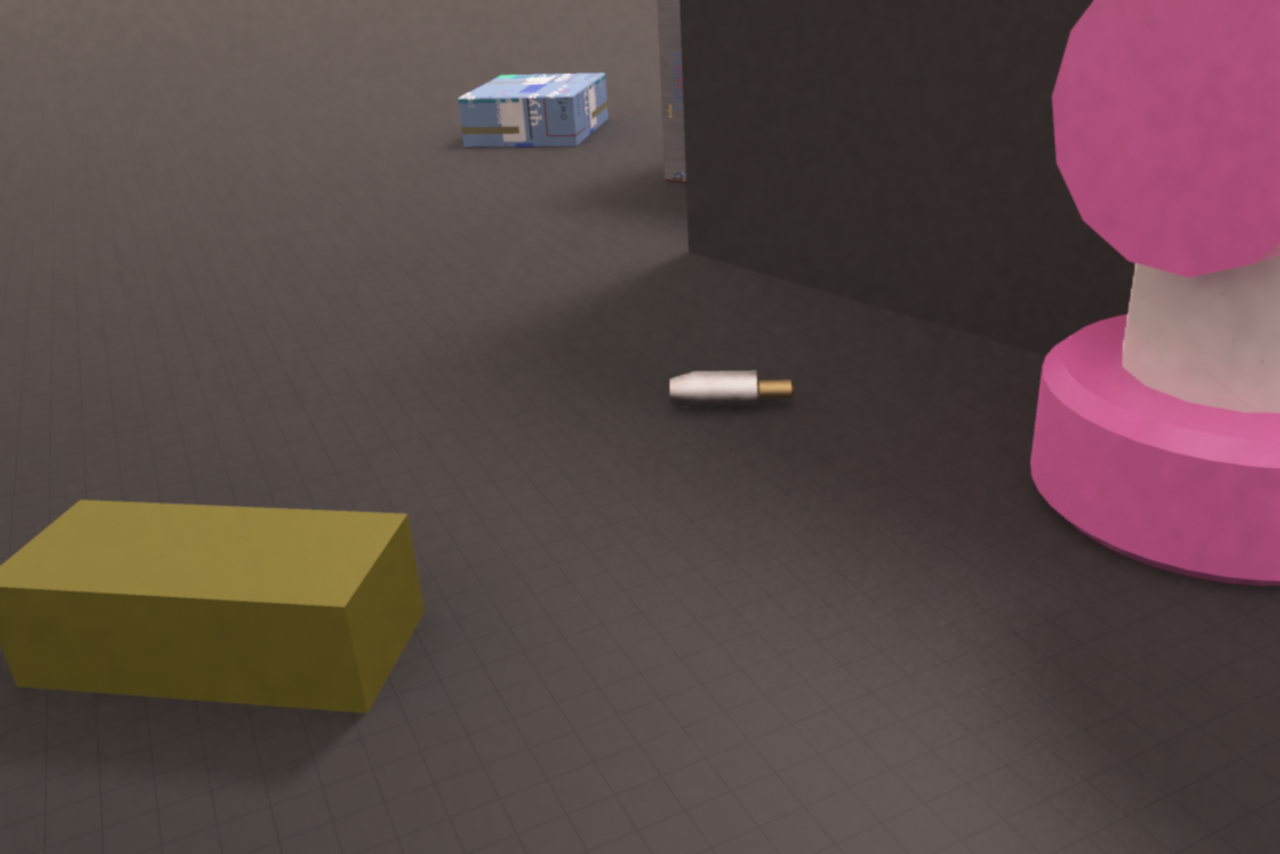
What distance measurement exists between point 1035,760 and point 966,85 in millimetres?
223

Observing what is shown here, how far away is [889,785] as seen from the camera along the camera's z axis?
190mm

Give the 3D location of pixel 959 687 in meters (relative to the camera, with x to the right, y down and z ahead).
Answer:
(0.062, 0.051, 0.212)

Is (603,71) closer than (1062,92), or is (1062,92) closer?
(1062,92)

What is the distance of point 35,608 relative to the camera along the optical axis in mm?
216

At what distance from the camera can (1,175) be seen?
0.682m

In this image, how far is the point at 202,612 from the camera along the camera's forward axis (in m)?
0.209

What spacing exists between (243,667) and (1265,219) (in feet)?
0.697

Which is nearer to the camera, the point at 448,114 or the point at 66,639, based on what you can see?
the point at 66,639

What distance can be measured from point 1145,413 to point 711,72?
0.244 metres

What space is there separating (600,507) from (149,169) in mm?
524

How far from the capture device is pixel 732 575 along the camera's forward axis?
0.819ft

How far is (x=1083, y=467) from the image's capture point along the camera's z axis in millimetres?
247

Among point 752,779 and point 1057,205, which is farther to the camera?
point 1057,205

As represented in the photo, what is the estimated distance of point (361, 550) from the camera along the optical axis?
22.0 centimetres

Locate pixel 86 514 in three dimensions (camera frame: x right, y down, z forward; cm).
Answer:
(-12.2, 1.9, 23.9)

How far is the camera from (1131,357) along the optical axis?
25.2 cm

